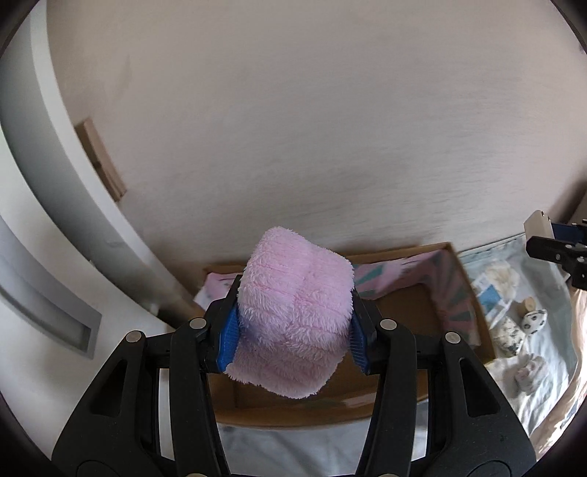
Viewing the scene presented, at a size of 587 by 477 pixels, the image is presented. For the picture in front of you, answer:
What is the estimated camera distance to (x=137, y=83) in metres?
0.11

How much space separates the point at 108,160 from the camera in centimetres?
14.7

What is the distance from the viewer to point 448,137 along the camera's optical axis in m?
0.16

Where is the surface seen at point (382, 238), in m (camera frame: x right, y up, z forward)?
(0.104, -0.001, 0.255)

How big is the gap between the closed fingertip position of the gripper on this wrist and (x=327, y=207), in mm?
109

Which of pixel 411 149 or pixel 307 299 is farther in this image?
pixel 411 149

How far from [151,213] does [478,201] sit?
39.6cm

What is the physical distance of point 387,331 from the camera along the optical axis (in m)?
0.07

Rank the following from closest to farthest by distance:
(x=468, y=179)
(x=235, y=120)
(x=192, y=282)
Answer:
(x=235, y=120) < (x=468, y=179) < (x=192, y=282)

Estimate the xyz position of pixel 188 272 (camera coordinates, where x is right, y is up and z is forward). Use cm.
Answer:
(-13.8, -4.5, 26.7)

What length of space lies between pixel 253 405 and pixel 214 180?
27.0 centimetres

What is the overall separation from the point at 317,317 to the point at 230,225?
5.86 inches

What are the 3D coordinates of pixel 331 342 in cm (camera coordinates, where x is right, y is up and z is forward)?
(1.6, -4.7, 9.3)

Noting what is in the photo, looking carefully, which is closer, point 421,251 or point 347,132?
point 347,132

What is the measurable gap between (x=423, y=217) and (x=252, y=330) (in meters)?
0.23

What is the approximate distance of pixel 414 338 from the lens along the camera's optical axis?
0.07 meters

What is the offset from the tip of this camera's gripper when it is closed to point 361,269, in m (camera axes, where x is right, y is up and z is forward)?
(0.078, -0.002, 0.123)

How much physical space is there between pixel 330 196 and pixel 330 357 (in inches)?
5.76

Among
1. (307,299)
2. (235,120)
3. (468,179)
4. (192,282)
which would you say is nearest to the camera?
(307,299)

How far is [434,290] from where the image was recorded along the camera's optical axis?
0.28 metres

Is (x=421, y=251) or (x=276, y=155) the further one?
(x=421, y=251)

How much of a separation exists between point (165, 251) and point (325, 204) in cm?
18.8

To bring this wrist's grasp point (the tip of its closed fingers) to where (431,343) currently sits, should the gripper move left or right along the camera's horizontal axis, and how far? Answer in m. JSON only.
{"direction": "right", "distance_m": 0.053}

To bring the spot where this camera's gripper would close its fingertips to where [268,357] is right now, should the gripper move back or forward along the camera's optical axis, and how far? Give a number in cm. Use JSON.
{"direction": "back", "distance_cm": 3.4}

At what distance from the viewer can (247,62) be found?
4.47 inches

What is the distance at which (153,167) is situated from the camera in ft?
0.53

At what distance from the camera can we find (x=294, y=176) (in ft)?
0.60
